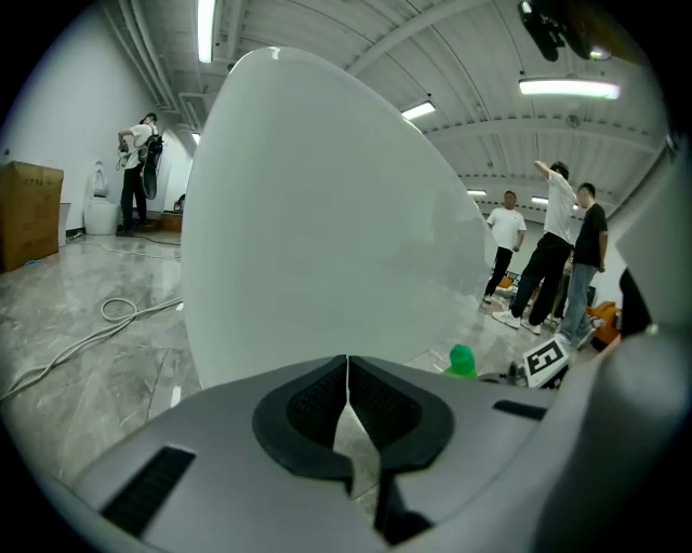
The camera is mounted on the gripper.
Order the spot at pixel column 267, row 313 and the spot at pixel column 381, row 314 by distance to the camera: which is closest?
The spot at pixel column 267, row 313.
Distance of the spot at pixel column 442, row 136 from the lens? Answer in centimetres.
Approximately 221.9 cm.
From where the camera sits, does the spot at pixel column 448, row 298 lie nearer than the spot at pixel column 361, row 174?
No.
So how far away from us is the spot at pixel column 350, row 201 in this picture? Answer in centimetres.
Approximately 21.0 cm.
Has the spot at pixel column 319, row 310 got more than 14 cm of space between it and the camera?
Yes.
